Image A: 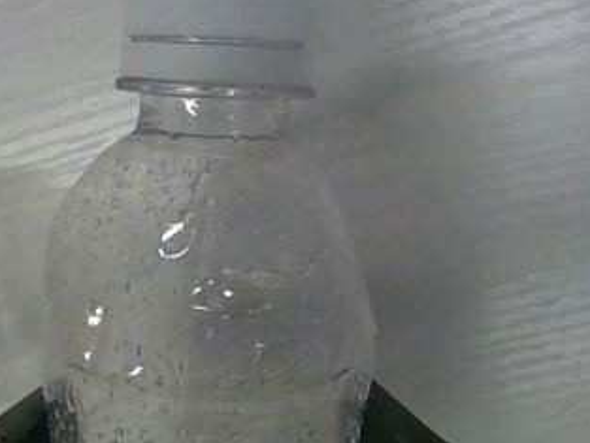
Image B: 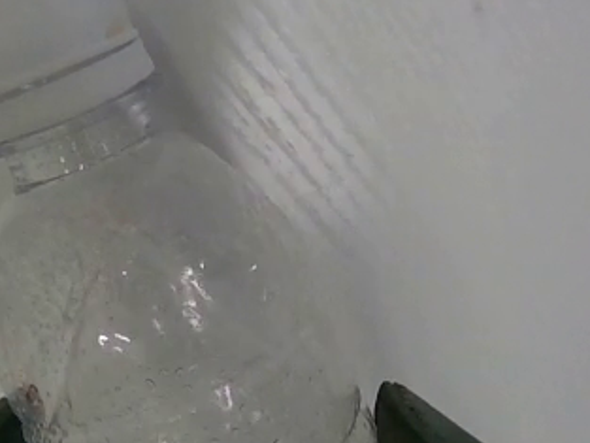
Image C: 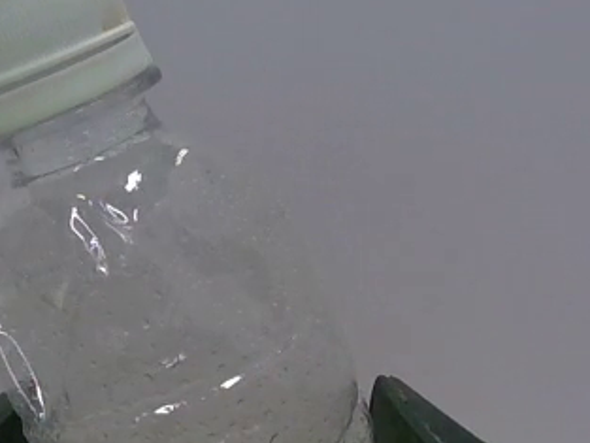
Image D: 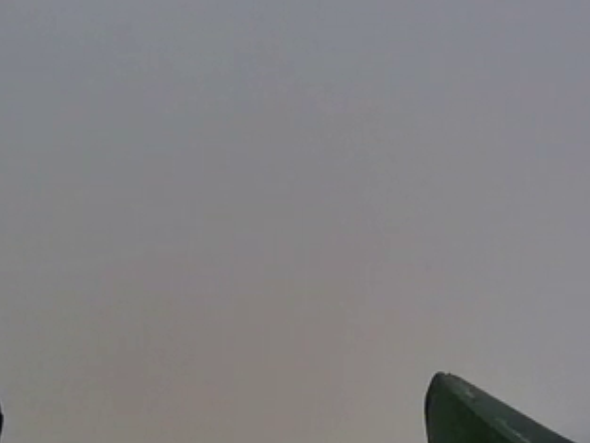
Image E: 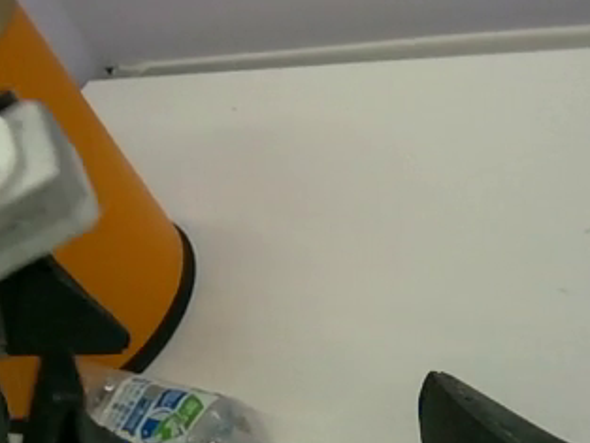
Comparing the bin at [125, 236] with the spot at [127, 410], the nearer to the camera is the spot at [127, 410].
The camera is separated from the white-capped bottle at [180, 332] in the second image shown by 0.14 m.
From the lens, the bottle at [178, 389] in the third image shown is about 0.12 m away.
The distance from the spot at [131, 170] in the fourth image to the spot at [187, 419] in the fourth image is 0.17 m.
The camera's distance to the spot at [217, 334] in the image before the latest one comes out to 0.47 m.
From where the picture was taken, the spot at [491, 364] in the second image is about 0.23 m away.
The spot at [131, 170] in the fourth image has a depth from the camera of 0.42 m.
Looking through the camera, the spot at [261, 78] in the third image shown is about 0.50 m away.
